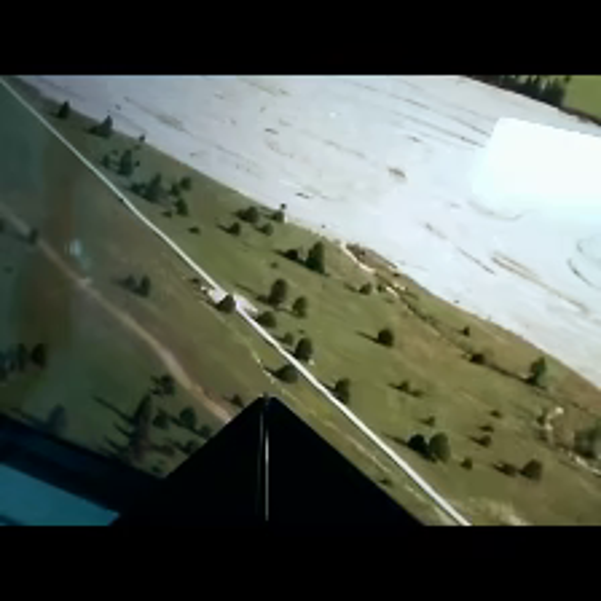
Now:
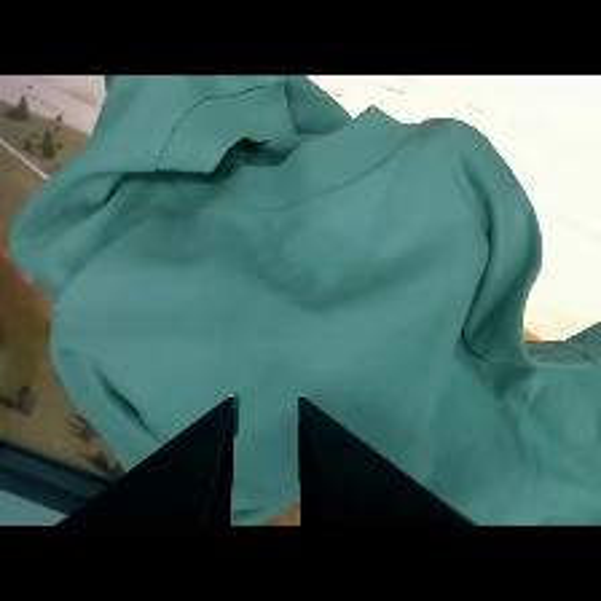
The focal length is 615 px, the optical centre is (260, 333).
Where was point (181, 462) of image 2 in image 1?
on the gripper
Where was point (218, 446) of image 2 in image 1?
on the gripper
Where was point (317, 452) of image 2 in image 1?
on the gripper
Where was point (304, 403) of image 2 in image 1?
on the gripper
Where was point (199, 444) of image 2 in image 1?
on the gripper
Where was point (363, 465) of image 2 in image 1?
on the gripper
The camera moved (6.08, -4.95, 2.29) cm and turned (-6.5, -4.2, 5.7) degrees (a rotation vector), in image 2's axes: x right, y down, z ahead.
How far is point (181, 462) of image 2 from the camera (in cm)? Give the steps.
Match in image 1: it moves with the camera, so can't triangulate
Depth ≈ 14.5 cm
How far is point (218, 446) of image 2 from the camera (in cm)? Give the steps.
Match in image 1: it moves with the camera, so can't triangulate
Depth ≈ 15.7 cm
